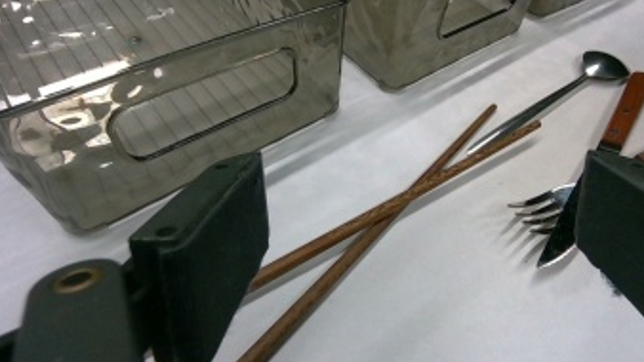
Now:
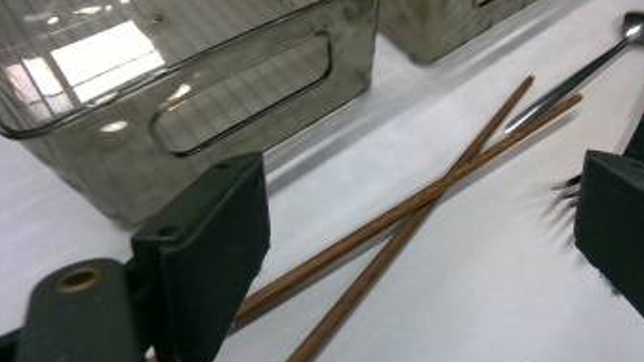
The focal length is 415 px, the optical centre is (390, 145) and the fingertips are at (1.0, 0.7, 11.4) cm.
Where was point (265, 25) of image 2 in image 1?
[229, 36]
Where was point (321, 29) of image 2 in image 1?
[286, 45]
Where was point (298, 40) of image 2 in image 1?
[263, 54]
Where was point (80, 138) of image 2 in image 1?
[34, 129]
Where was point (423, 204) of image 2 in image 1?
[382, 218]
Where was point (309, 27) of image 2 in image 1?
[274, 42]
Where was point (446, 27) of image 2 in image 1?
[412, 56]
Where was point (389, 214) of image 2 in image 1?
[347, 226]
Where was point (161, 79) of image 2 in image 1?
[121, 76]
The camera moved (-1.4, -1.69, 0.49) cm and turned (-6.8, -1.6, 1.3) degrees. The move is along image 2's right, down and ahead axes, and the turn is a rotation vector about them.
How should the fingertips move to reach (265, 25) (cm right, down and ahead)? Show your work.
In image 1: (229, 36)
Lens distortion: small
With the camera's turn undone = (229, 36) rotated by (6.8, 1.6, -1.3) degrees = (233, -13)
Disparity in y = -13 − 25 = -38 px
Pixels from centre = -13 − 145 = -158 px
Depth = (focal length × move down − pixels from centre × move ahead) ÷ disparity = (415 × (-1.69) − (-158) × 0.49) ÷ (-38) = (-701.35 − (-77.42)) ÷ (-38) = -623.93 ÷ (-38) = 16.4 cm
Right of the camera = (x − centre x) × depth ÷ focal length = (265 − 390) × 16.4 ÷ 415 = -4.9 cm
Down from the camera = (y − centre y) × depth ÷ focal length = (25 − 145) × 16.4 ÷ 415 = -4.7 cm
Offset = (right, down, depth) − fingertips = (-4.9, -4.7, 16.4) − (1.0, 0.7, 11.4) = (-5.9, -5.4, 5.0) cm
If I closed now, would that point be between the fingertips? no
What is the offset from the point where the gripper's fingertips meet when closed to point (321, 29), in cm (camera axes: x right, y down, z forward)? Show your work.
In image 1: (286, 45)
Lens distortion: small
With the camera's turn undone = (286, 45) rotated by (6.8, 1.6, -1.3) degrees = (292, -6)
Disparity in y = -6 − 29 = -35 px
Pixels from centre = -6 − 145 = -151 px
Depth = (focal length × move down − pixels from centre × move ahead) ÷ disparity = (415 × (-1.69) − (-151) × 0.49) ÷ (-35) = (-701.35 − (-73.99)) ÷ (-35) = -627.36 ÷ (-35) = 17.9 cm
Right of the camera = (x − centre x) × depth ÷ focal length = (321 − 390) × 17.9 ÷ 415 = -3.0 cm
Down from the camera = (y − centre y) × depth ÷ focal length = (29 − 145) × 17.9 ÷ 415 = -5.0 cm
Offset = (right, down, depth) − fingertips = (-3.0, -5.0, 17.9) − (1.0, 0.7, 11.4) = (-4.0, -5.7, 6.5) cm
If I closed now, would that point be between the fingertips? no
